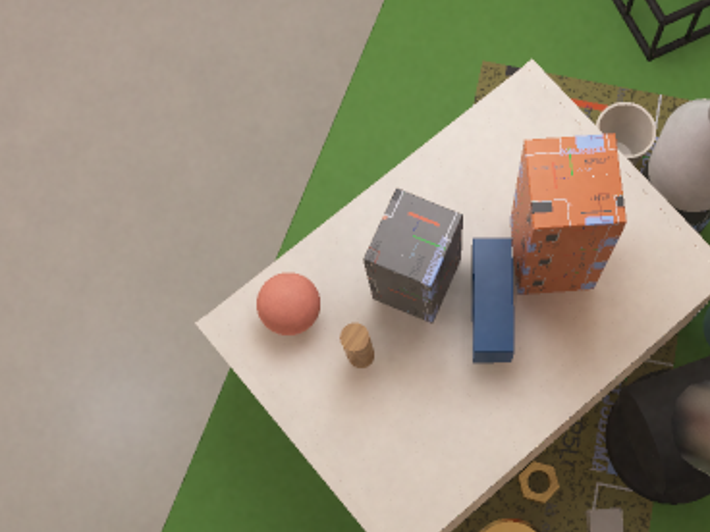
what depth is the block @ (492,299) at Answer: Roughly 982 mm from the viewpoint.
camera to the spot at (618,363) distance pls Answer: Around 1008 mm.
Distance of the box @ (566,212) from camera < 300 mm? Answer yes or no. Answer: No
